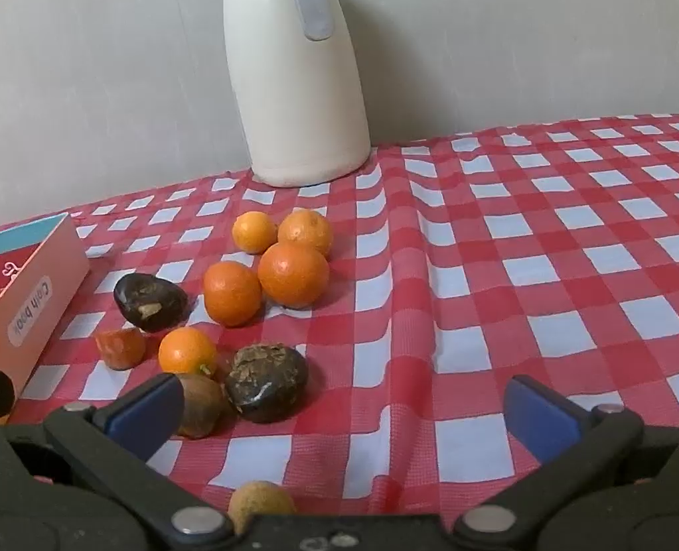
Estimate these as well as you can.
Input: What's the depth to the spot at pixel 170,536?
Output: 53 mm
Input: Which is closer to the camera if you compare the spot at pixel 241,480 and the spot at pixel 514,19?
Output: the spot at pixel 241,480
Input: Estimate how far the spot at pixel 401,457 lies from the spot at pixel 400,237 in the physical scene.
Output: 170 mm
